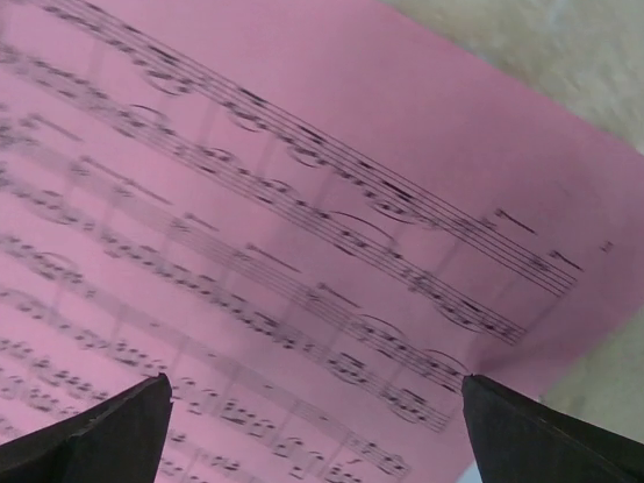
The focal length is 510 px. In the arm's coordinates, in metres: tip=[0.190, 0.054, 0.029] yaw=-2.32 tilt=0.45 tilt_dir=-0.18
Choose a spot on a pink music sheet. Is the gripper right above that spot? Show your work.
Pink music sheet: at (265, 218)
Where the gripper would land: (333, 355)
Offset right in the picture: about -0.021 m
Offset up in the picture: about 0.046 m
Picture right, in the arm's axes = (cos(yaw), sin(yaw)) = (cos(-2.32), sin(-2.32)) = (-0.681, -0.732)
Picture up, in the arm's axes = (-sin(yaw), cos(yaw)) = (0.732, -0.681)
Move = offset right * picture right + offset up * picture up = -0.021 * (-0.681, -0.732) + 0.046 * (0.732, -0.681) = (0.048, -0.016) m
New position = tip + move = (0.190, 0.054) + (0.048, -0.016) = (0.238, 0.038) m
Length of the move = sqrt(0.048^2 + (-0.016)^2) = 0.051 m
Lined up (within 0.02 m)? 0.051 >= 0.02, so no
